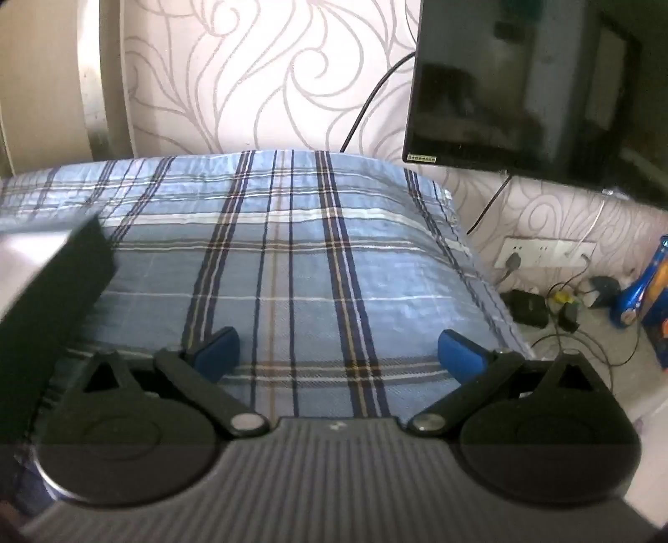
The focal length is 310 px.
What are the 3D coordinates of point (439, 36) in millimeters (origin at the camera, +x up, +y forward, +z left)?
(275, 301, -125)

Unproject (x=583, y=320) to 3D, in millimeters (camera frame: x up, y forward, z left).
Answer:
(-174, 645, -674)

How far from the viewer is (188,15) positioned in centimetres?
31.4

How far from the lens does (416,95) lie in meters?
0.35

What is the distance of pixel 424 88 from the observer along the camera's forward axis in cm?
34.7

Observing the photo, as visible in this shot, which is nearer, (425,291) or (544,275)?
(425,291)

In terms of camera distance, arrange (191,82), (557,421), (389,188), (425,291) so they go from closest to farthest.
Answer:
(557,421) < (425,291) < (389,188) < (191,82)

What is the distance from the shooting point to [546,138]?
1.279 feet

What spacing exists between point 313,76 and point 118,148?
1.091ft

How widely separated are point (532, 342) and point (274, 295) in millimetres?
678

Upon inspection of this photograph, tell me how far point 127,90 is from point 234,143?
0.726ft

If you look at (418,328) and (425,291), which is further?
(425,291)

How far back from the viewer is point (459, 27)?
29.1cm

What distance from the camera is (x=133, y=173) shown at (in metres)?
0.30

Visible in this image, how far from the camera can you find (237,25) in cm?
33.9

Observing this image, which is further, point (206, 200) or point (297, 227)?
point (206, 200)

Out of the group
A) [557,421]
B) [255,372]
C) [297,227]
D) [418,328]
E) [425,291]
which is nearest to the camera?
[557,421]

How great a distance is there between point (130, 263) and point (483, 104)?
0.45 m

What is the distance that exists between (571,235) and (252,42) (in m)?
0.79

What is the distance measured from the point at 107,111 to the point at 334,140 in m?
0.37

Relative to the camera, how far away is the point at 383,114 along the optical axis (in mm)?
442

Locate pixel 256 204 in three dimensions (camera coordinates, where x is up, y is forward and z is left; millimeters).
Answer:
(45, 259, 71)

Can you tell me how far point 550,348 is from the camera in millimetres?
586
